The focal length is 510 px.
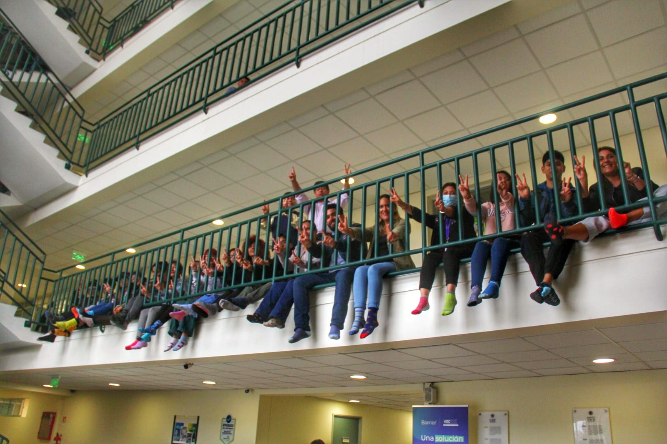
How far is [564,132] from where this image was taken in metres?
5.96

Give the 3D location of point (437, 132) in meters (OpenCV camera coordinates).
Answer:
(1.29, -1.10, 6.23)

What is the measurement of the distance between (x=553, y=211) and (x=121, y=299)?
511 cm

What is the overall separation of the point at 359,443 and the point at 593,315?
8606 mm

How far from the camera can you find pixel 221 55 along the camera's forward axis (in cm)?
648

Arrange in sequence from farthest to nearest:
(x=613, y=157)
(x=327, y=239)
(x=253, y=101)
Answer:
1. (x=253, y=101)
2. (x=327, y=239)
3. (x=613, y=157)

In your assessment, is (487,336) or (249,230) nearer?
(487,336)

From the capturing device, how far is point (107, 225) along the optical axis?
930cm

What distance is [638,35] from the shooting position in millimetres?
4617

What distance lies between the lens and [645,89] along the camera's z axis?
17.6ft

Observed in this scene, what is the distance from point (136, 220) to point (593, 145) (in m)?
7.84

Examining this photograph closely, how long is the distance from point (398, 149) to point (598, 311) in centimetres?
400

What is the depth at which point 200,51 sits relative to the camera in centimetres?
884

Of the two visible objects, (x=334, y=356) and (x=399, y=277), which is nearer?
(x=399, y=277)

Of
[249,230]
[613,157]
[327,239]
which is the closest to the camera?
[613,157]

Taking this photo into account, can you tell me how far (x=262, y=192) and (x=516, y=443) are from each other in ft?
16.1

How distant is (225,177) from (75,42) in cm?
483

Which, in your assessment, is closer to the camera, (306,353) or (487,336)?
(487,336)

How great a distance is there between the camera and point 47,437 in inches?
474

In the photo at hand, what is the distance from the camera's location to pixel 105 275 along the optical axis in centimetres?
668

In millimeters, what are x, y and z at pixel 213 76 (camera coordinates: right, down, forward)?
(-2057, -2492, 8648)

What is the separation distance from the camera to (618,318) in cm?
294

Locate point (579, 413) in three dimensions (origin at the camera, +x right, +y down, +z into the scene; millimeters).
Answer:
(2658, 2072, 5469)
